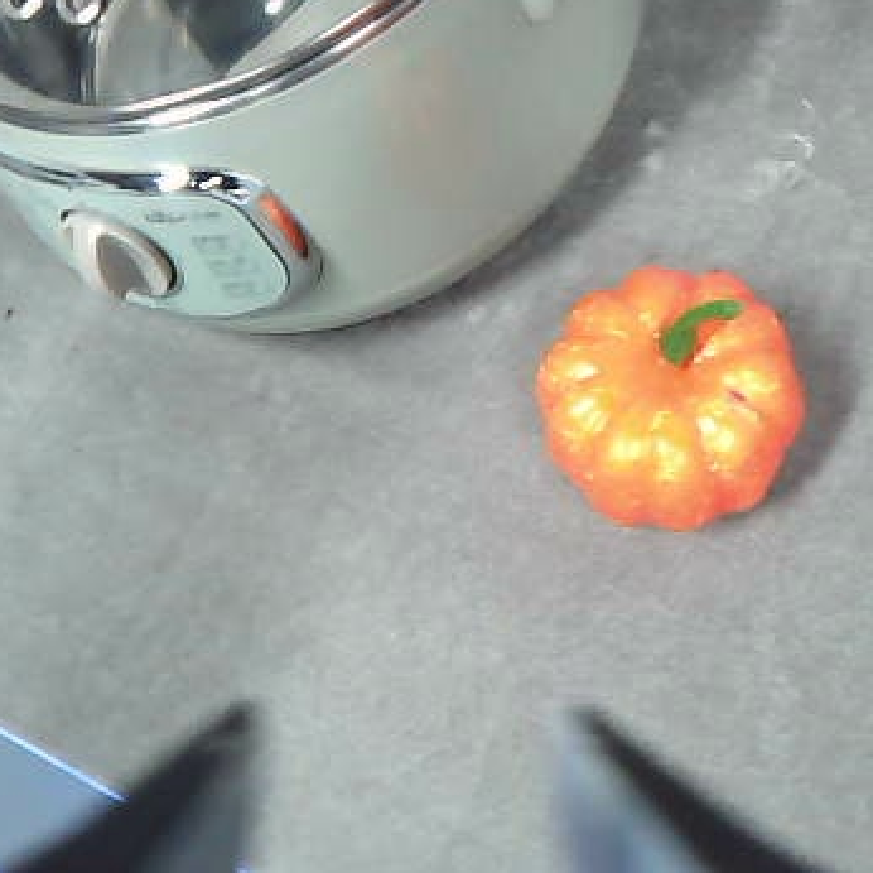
With x increasing rightward, is the step dx from the image centre to the pot at 271,119 positive?

no

Should someone behind the camera, looking the same way, grab the pot at 271,119 with their left or right hand to avoid reaching across their body?

left

With the camera turning leftward, would whatever is at the centre of the current view leave the shot later or earlier than the orange pumpkin at 669,384?

later

